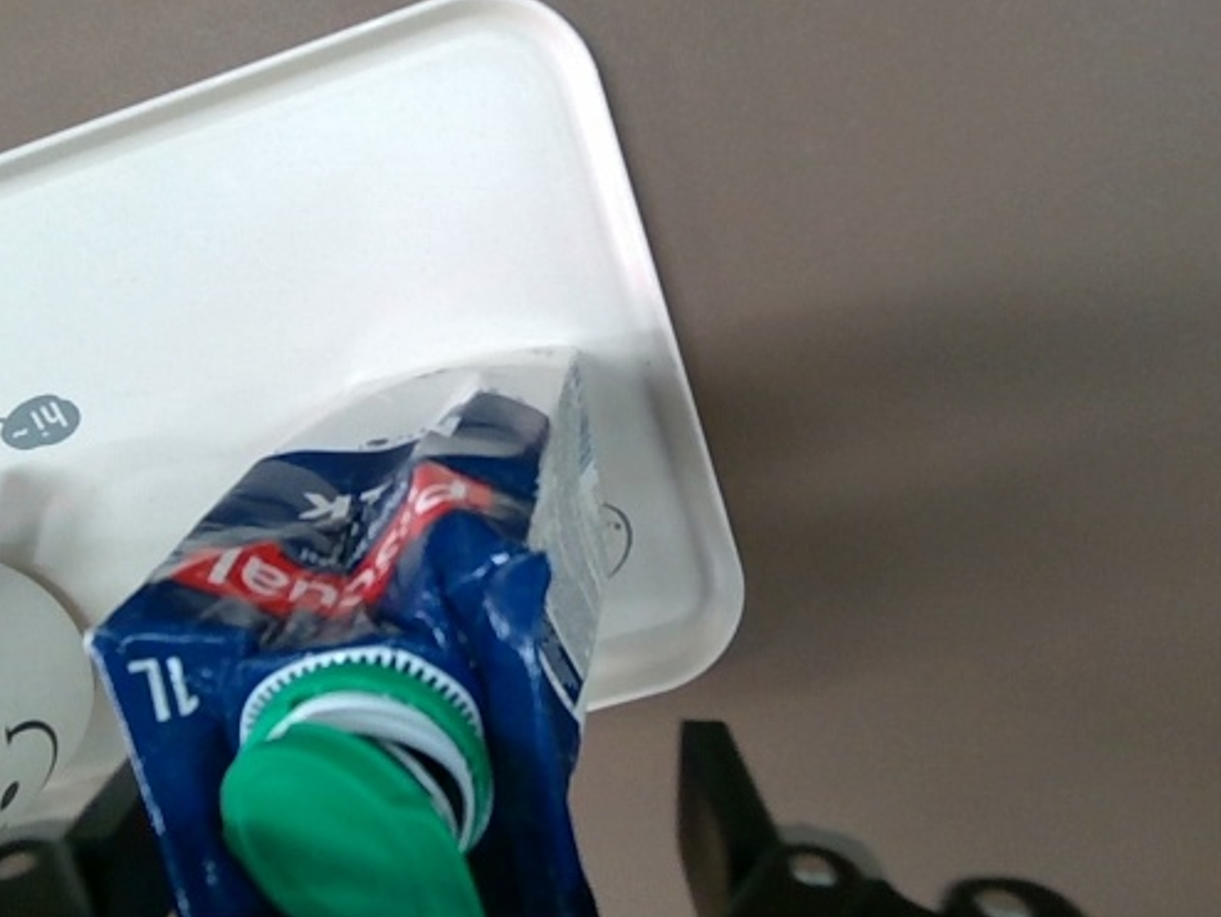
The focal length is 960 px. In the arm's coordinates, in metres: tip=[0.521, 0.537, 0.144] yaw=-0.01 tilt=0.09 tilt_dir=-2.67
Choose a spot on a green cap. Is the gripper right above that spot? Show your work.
Green cap: pixel (337, 831)
Spot straight below the gripper: (452, 757)
Offset right in the picture ≈ -0.004 m
Offset up in the picture ≈ 0.023 m (measured parallel to the ground, though from here the point appears below the landing spot)
Picture right, in the arm's axes = (cos(yaw), sin(yaw)) = (cos(-0.01), sin(-0.01)) = (1.000, -0.010)
Picture up, in the arm's axes = (-sin(yaw), cos(yaw)) = (0.010, 1.000)
Move = offset right × picture right + offset up × picture up = -0.004 × (1.000, -0.010) + 0.023 × (0.010, 1.000) = (-0.004, 0.023) m
Target = tip + move = (0.521, 0.537) + (-0.004, 0.023) = (0.517, 0.560) m
Distance to move = √((-0.004)² + 0.023²) = 0.023 m
Lined up (within 0.02 m)? 0.023 ≥ 0.02, so no
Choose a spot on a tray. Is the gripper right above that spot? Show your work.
Tray: pixel (90, 320)
Spot straight below the gripper: (452, 757)
Offset right in the picture ≈ -0.134 m
Offset up in the picture ≈ 0.068 m
Picture right, in the arm's axes = (cos(yaw), sin(yaw)) = (cos(-0.01), sin(-0.01)) = (1.000, -0.010)
Picture up, in the arm's axes = (-sin(yaw), cos(yaw)) = (0.010, 1.000)
Move = offset right × picture right + offset up × picture up = -0.134 × (1.000, -0.010) + 0.068 × (0.010, 1.000) = (-0.133, 0.069) m
Target = tip + move = (0.521, 0.537) + (-0.133, 0.069) = (0.388, 0.606) m
Distance to move = √((-0.133)² + 0.069²) = 0.150 m
Lined up (within 0.02 m)? 0.150 ≥ 0.02, so no
